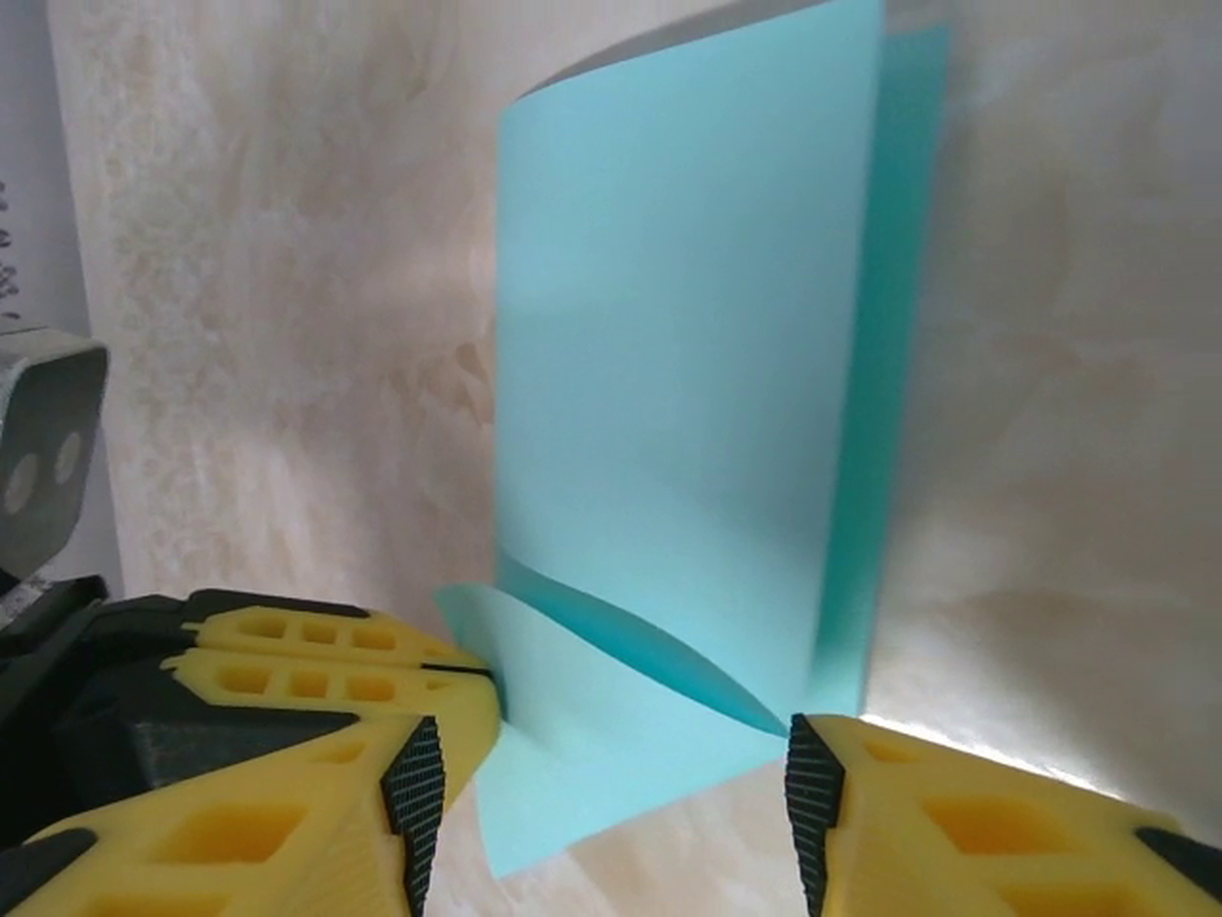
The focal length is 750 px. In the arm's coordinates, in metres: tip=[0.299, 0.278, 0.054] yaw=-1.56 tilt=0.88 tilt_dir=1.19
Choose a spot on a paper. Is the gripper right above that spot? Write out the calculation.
Paper: pixel (690, 186)
Spot straight below the gripper: (812, 657)
Gap right in the picture ≈ -0.027 m
Gap up in the picture ≈ 0.077 m
Picture right, in the arm's axes = (cos(yaw), sin(yaw)) = (cos(-1.56), sin(-1.56)) = (0.011, -1.000)
Picture up, in the arm's axes = (-sin(yaw), cos(yaw)) = (1.000, 0.011)
Move = gap right · picture right + gap up · picture up = -0.027 · (0.011, -1.000) + 0.077 · (1.000, 0.011) = (0.077, 0.028) m
New position = tip + move = (0.299, 0.278) + (0.077, 0.028) = (0.376, 0.306) m
Distance to move = √(0.077² + 0.028²) = 0.082 m
Lined up (within 0.02 m)? 0.082 ≥ 0.02, so no
